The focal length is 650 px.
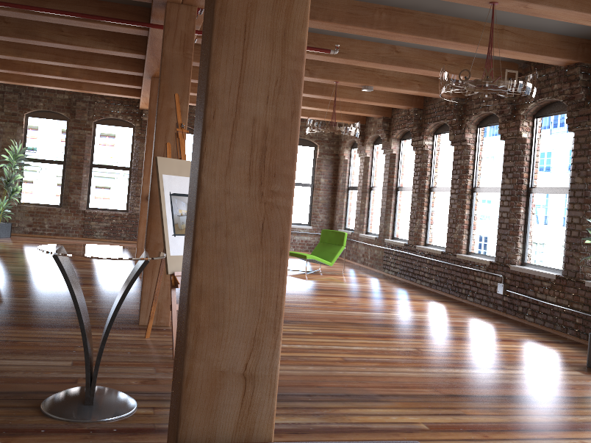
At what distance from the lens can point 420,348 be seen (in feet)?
20.5

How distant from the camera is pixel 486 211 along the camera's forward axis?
31.8 ft

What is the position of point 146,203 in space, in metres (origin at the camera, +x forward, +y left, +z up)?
(10.45, 2.39, 0.30)

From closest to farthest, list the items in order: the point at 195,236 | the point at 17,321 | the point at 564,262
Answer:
the point at 195,236 < the point at 17,321 < the point at 564,262

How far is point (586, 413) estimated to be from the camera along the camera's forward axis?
4.57 m

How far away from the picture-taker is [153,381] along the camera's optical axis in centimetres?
446

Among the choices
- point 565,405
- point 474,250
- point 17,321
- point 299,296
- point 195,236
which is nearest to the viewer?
point 195,236

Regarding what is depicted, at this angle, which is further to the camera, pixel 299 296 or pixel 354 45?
pixel 299 296

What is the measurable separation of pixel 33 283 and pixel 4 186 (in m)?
6.55

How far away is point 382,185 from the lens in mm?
13770

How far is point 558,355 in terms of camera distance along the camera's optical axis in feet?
21.3

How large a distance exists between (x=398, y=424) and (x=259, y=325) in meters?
2.37

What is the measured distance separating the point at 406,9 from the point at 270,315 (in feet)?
18.0

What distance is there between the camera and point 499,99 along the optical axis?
19.1 ft

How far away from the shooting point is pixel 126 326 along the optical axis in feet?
20.1

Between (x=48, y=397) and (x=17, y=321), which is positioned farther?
(x=17, y=321)

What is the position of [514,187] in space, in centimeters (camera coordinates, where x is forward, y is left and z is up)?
(874, -295, 46)

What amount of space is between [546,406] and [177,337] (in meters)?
3.46

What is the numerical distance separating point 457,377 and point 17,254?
326 inches

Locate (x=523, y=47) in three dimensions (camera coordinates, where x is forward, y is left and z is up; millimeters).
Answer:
(7050, -2498, 1907)

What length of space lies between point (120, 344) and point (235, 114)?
3966mm

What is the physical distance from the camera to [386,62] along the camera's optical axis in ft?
27.0

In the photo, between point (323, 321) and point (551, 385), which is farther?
point (323, 321)
